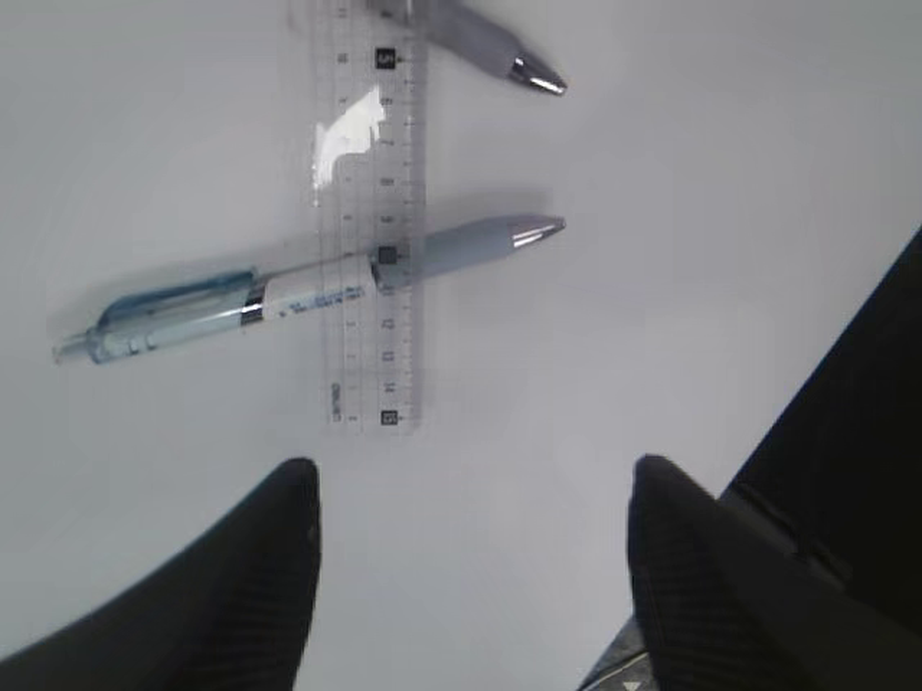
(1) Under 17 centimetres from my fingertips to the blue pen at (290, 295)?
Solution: yep
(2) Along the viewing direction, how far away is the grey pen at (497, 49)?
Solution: 17.8 centimetres
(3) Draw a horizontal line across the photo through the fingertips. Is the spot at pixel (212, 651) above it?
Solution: nope
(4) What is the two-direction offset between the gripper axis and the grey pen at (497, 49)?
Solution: right by 0.6 centimetres / up by 7.3 centimetres
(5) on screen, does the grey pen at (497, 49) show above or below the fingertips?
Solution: above
